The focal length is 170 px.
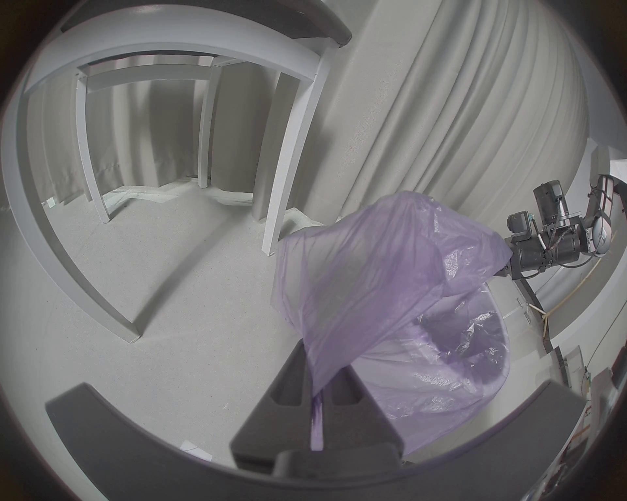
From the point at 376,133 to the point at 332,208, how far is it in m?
0.239

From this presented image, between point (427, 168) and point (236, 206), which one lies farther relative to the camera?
point (236, 206)

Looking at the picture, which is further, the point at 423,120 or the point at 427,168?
the point at 427,168

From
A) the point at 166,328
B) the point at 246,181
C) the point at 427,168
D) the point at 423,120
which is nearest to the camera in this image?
the point at 166,328

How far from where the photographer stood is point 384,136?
0.388 metres

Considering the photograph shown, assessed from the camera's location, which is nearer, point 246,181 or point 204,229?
point 204,229

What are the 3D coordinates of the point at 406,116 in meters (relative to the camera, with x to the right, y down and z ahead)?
(0.239, -0.345, 0.327)

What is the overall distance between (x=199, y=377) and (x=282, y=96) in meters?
0.518

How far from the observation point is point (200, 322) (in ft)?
0.818

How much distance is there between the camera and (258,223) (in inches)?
18.28

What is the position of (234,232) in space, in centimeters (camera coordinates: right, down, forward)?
(-20.7, -4.8, 41.7)

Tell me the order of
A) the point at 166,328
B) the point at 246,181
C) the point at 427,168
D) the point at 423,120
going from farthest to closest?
the point at 246,181 > the point at 427,168 > the point at 423,120 > the point at 166,328

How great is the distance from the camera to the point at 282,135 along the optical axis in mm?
335

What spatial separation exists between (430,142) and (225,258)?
592 millimetres

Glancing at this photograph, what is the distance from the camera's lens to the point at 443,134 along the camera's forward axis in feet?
1.038

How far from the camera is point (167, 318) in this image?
231mm

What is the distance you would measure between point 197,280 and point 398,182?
56.5 cm

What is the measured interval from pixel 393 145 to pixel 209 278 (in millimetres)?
552

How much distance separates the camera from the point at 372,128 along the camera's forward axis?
33.5 centimetres

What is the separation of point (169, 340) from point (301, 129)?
1.308 feet

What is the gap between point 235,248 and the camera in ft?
1.259

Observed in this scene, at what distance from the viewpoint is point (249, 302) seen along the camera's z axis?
1.002 ft

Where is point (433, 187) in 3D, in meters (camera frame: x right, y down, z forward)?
(0.406, -0.215, 0.477)
